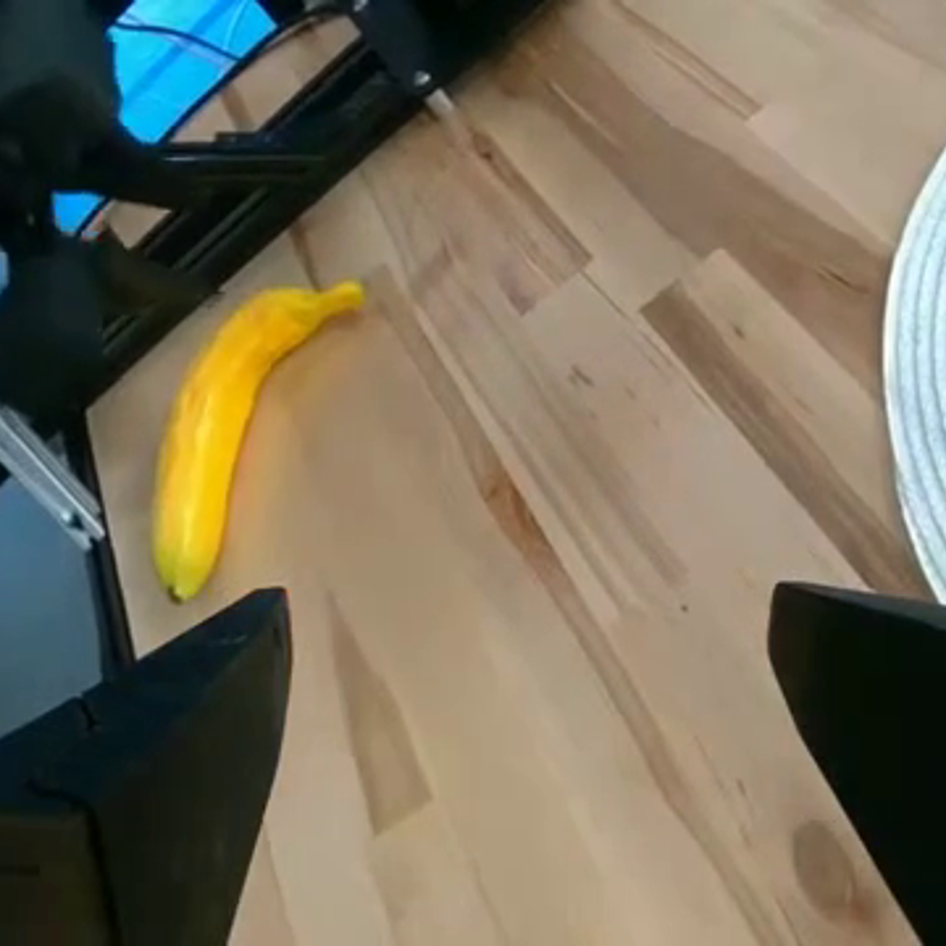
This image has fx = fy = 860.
> Please tell me the depth of the banana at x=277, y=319 as seen from the camera.
a: 18.3 inches b: 10.2 inches
a
> which way to nudge the arm for the banana, left or right
a: left b: right
a
